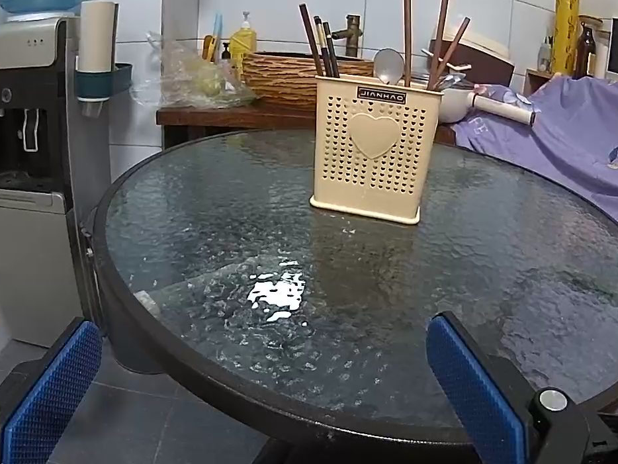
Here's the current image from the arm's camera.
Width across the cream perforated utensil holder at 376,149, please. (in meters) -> 0.129 meters wide.
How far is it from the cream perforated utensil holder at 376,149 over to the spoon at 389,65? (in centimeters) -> It comes to 9.7 centimeters.
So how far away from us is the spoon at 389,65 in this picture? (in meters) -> It's 0.419 meters away.
